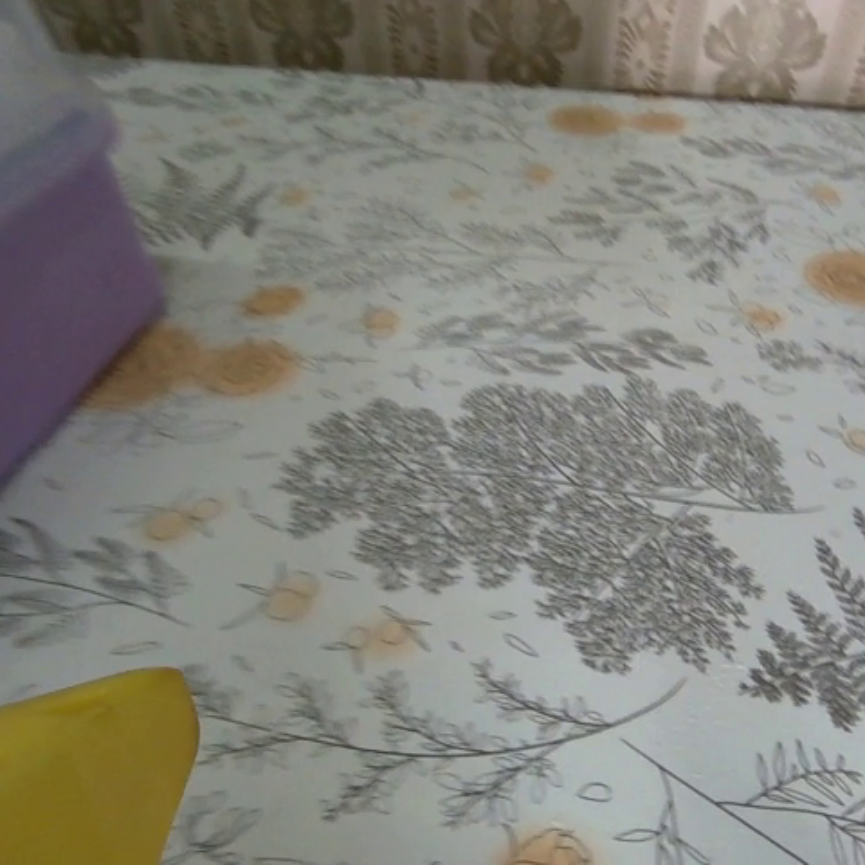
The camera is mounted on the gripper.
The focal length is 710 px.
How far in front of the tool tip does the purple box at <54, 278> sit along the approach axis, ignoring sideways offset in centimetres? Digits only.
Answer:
14.2
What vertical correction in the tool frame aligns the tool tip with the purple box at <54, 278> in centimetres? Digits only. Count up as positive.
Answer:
2.5
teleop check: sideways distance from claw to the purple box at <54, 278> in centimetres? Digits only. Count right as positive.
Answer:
-14.5
